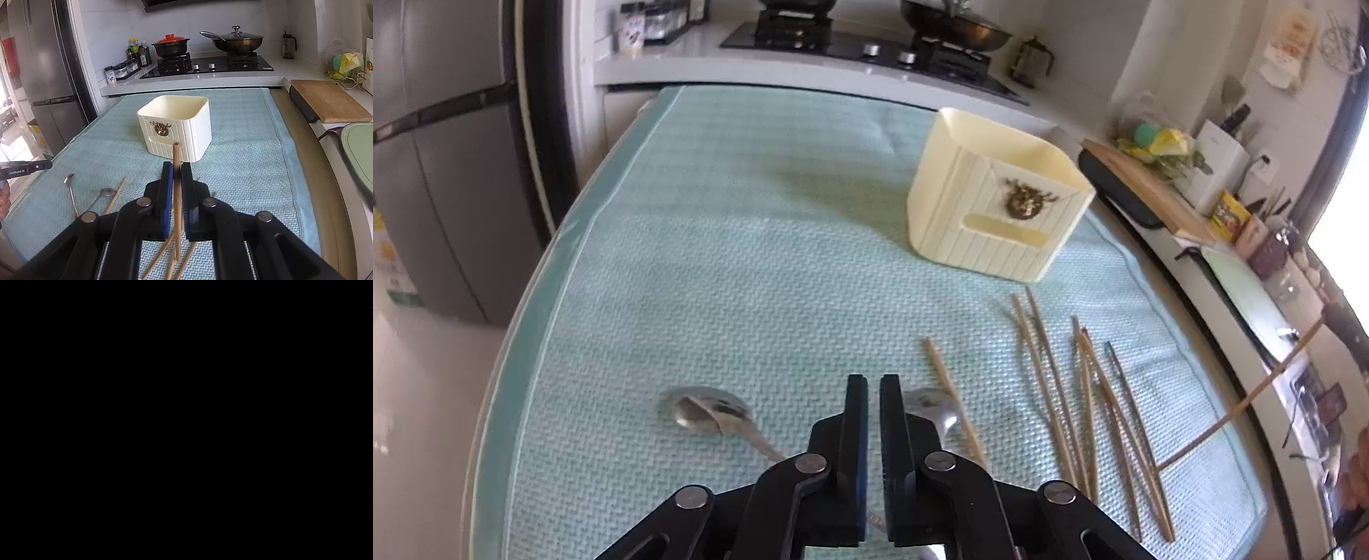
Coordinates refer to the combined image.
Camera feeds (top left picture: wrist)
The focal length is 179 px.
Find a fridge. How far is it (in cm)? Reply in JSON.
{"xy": [42, 54], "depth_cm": 97.9}
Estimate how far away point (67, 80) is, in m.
1.011
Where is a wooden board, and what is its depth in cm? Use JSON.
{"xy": [326, 99], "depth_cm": 42.0}
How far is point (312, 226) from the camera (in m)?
0.209
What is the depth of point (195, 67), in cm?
96.4
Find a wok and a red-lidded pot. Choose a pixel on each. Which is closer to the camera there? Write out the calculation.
Wok: pixel (238, 40), depth ≈ 85.9 cm
Red-lidded pot: pixel (170, 46), depth ≈ 104.1 cm
Comparison: 85.9 < 104.1
Closer: wok
